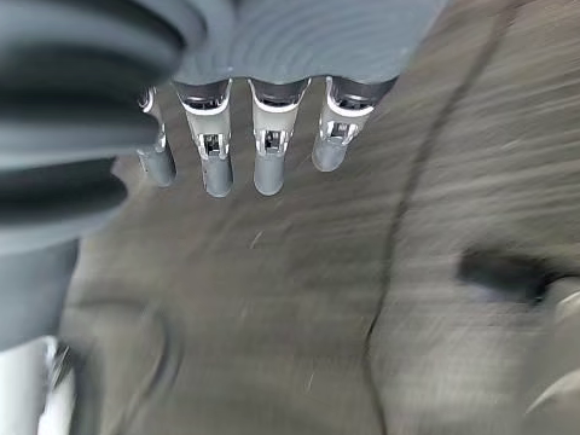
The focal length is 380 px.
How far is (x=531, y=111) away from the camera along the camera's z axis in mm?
559

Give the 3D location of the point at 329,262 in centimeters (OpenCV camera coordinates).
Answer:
(6.8, 8.3, 69.1)

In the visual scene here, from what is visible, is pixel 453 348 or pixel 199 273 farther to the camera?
pixel 199 273

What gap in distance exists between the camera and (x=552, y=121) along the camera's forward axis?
0.551 meters

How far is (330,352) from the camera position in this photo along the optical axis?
0.706 m

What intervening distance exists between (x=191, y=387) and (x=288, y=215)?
480mm

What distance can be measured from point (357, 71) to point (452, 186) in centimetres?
54.5

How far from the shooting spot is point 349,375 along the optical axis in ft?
2.279

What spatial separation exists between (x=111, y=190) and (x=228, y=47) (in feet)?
0.134

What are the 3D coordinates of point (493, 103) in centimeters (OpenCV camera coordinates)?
(27.2, -15.3, 57.5)

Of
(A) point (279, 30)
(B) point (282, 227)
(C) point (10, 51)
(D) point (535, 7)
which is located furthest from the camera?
(B) point (282, 227)

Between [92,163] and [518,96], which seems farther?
[518,96]

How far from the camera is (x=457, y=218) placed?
605 millimetres

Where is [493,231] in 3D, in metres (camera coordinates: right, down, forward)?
(0.284, 0.022, 0.588)

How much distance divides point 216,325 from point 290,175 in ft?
1.199

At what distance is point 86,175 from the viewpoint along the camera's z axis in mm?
62

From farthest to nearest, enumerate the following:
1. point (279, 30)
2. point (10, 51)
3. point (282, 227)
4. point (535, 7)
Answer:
1. point (282, 227)
2. point (535, 7)
3. point (279, 30)
4. point (10, 51)

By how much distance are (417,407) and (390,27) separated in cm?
69.4

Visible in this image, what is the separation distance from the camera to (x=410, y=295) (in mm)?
641

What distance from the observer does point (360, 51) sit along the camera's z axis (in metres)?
0.095

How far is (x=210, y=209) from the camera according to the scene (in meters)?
0.790

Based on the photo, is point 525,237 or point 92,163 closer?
point 92,163

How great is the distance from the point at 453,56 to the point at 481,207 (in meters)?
0.216
